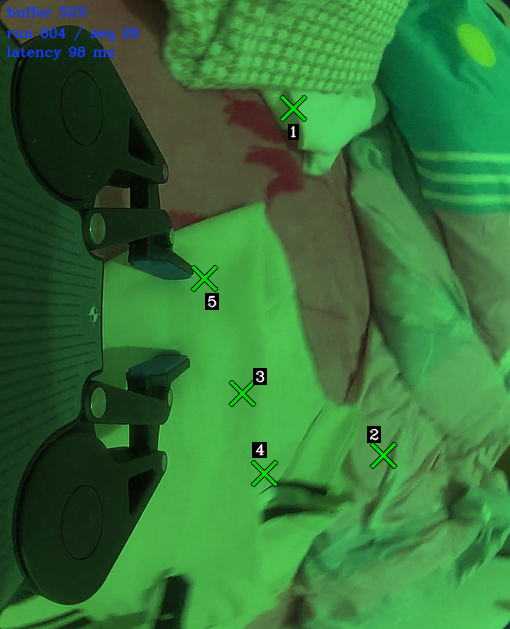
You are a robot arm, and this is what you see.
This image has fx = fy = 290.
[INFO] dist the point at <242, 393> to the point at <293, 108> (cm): 22.2
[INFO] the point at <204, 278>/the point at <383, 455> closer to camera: point at <204, 278>
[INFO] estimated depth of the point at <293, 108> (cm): 19.4
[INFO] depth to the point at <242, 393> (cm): 18.2
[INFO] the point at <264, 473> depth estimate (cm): 22.4
